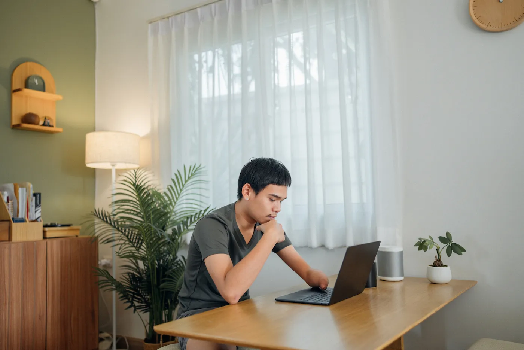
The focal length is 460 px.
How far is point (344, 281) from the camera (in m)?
1.73
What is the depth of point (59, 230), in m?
3.13
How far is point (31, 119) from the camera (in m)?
3.29
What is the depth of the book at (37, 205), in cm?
307.4
